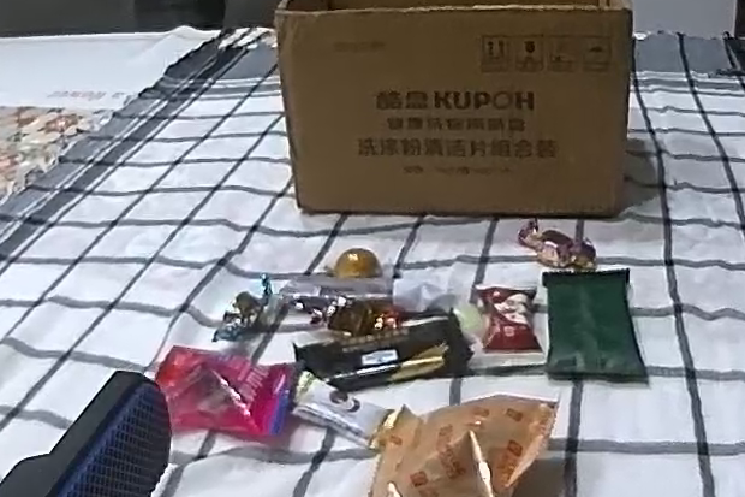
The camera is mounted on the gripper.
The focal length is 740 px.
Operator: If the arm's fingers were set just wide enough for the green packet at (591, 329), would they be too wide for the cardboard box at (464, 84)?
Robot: no
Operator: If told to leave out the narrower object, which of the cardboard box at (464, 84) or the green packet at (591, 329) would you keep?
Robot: the cardboard box
